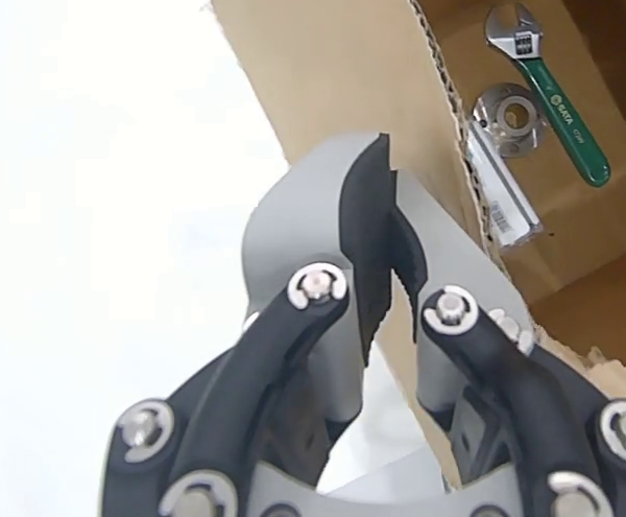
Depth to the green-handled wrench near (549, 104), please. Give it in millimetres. About 336 millimetres.
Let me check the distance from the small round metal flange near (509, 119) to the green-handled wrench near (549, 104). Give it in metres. About 0.031 metres.
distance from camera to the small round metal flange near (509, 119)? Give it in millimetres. About 346 millimetres.
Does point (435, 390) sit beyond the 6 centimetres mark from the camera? Yes.
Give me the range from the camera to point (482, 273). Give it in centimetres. About 9.8 centimetres.
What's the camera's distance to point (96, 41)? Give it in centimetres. About 38.1 centimetres.
